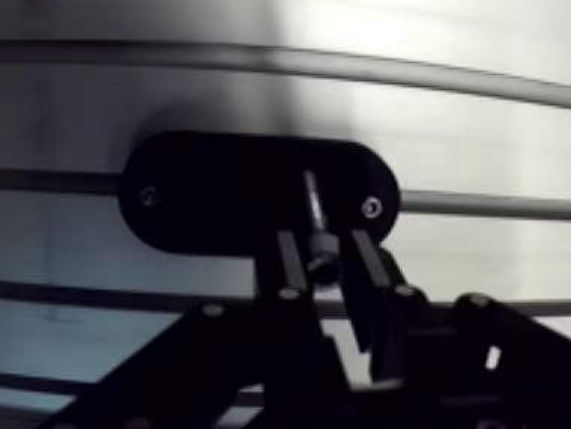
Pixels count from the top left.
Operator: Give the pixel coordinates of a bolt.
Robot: (311, 205)
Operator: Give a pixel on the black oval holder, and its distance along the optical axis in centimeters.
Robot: (200, 197), 20.3cm
